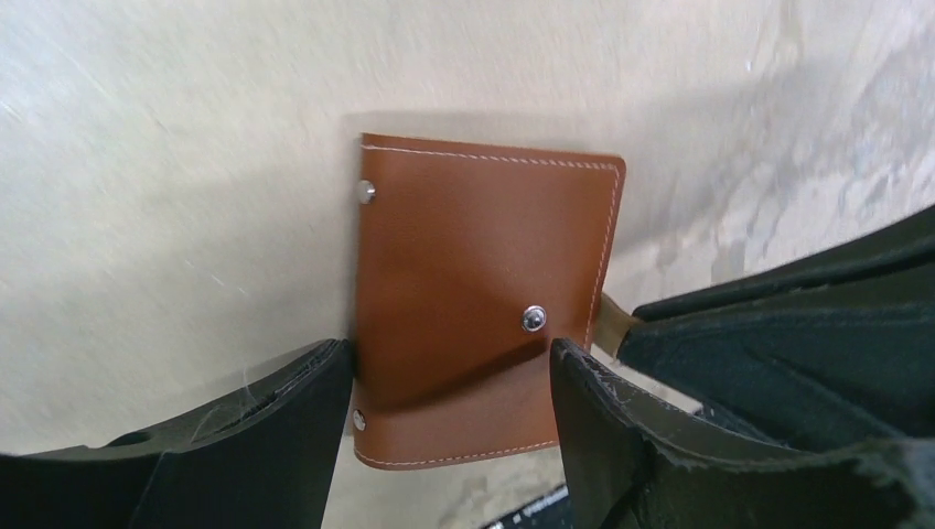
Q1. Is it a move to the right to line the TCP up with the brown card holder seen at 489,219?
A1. yep

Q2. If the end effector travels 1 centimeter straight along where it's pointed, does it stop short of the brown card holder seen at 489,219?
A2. yep

